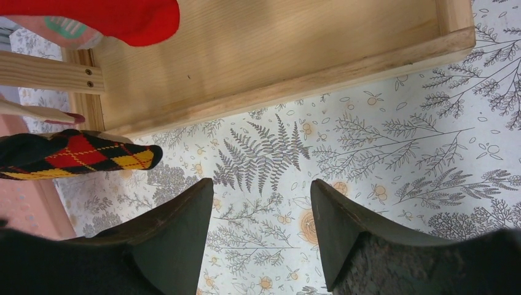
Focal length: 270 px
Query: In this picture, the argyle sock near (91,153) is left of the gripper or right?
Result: Left
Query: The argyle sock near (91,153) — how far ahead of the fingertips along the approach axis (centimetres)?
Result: 6.2 centimetres
